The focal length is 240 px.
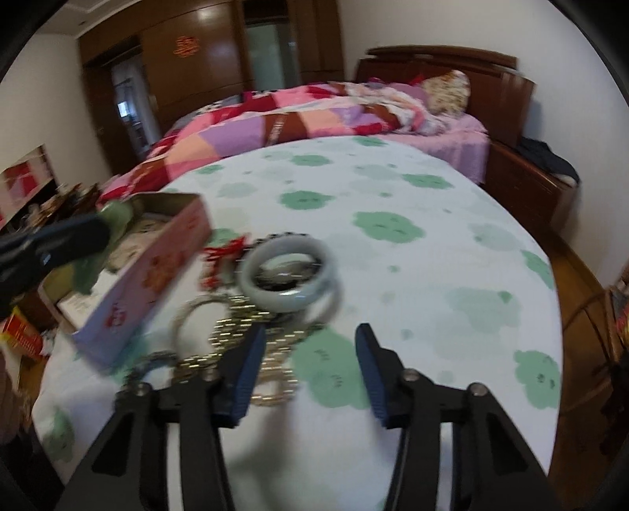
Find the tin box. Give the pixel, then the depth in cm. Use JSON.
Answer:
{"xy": [157, 271], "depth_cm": 19.2}

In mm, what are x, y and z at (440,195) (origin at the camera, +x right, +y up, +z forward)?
(166, 91, 256)

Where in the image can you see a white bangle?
(287,271)

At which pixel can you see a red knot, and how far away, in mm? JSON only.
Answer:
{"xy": [228, 249], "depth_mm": 212}

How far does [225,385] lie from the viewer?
0.075 meters

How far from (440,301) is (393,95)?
1346mm

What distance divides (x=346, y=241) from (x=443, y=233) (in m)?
0.100

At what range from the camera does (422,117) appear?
891 millimetres

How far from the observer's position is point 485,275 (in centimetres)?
16.6

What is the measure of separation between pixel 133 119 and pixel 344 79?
355.8cm

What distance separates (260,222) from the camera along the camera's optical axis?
265 mm

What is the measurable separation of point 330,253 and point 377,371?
0.107 m

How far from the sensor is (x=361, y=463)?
0.094 meters

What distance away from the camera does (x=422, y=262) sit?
190 mm

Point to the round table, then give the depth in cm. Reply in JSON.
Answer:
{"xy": [393, 197], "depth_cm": 26.5}

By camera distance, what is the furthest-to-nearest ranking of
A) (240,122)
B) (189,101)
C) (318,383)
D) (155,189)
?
(189,101), (240,122), (155,189), (318,383)

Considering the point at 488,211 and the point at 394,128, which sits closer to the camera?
the point at 488,211

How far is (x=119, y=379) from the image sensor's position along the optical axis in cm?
13.4

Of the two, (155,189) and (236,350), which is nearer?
(236,350)

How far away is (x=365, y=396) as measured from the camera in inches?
4.85

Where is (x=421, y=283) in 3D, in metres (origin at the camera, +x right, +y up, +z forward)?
(0.090, -0.012, 0.175)

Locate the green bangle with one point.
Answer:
(114, 218)
